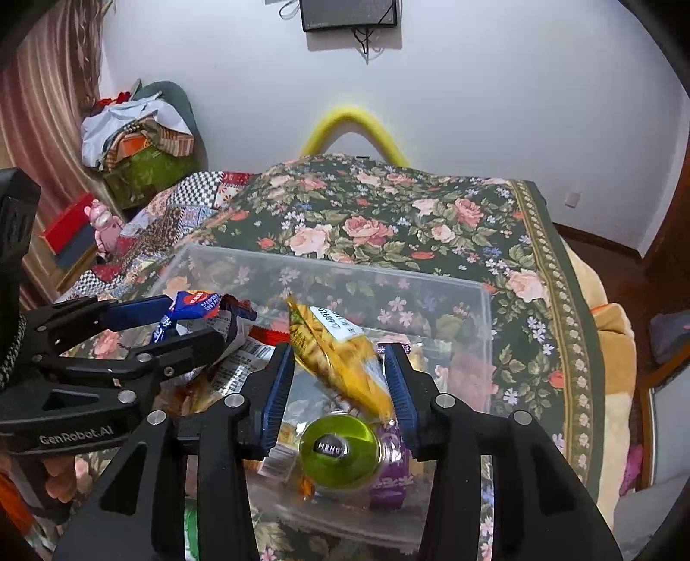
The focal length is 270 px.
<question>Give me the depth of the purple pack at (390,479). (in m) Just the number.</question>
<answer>0.132</answer>
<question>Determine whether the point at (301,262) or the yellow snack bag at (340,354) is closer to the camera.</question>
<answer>yellow snack bag at (340,354)</answer>
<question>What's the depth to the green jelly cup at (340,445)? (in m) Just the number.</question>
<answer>0.118</answer>
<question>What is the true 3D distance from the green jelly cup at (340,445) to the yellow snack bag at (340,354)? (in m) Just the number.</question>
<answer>0.048</answer>
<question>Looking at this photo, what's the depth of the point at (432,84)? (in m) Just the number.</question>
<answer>0.860</answer>
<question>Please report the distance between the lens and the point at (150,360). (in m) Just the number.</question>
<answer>0.092</answer>
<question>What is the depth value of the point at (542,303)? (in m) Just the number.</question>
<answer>0.223</answer>
